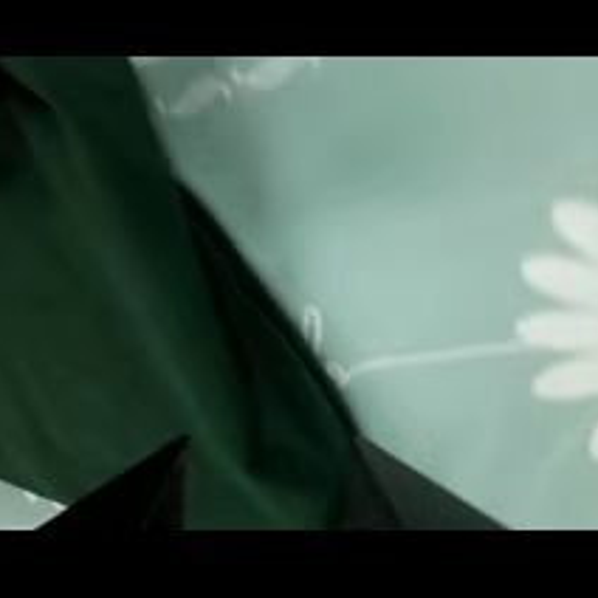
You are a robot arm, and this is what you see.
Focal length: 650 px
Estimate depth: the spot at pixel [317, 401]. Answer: about 269 millimeters
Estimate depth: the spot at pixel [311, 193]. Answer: about 243 millimeters
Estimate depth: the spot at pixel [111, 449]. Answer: about 325 millimeters
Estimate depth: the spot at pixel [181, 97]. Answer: about 253 millimeters
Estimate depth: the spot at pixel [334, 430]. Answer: about 271 millimeters
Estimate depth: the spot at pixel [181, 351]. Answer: about 272 millimeters
